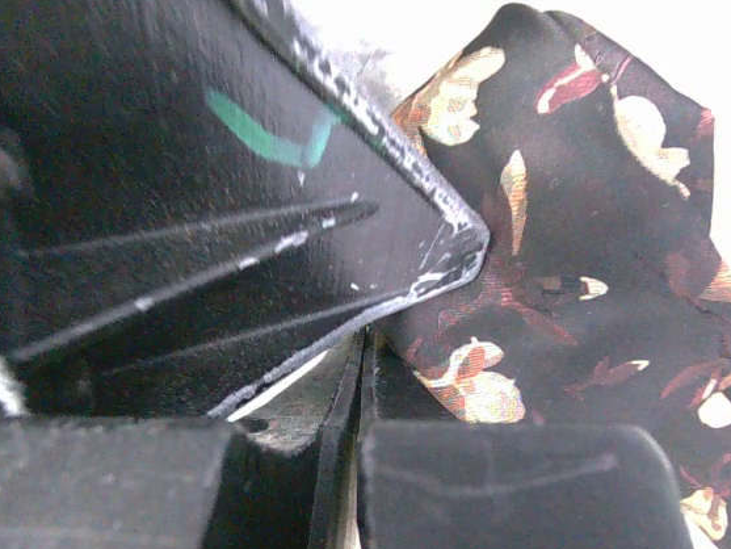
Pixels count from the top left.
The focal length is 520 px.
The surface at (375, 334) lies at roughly 5.1 in from the camera.
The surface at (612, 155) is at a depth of 3.9 in.
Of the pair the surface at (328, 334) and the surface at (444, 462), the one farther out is the surface at (328, 334).
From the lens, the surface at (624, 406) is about 4.8 in away.
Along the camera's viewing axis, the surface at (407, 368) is 4.2 in out.
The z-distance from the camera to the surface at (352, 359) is 4.4 in.
